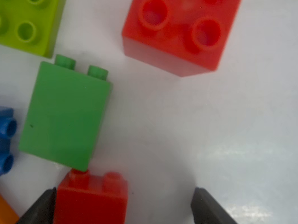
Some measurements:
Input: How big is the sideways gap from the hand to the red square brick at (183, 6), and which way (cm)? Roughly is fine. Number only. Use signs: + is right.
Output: 2
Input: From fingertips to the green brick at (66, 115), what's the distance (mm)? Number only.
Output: 51
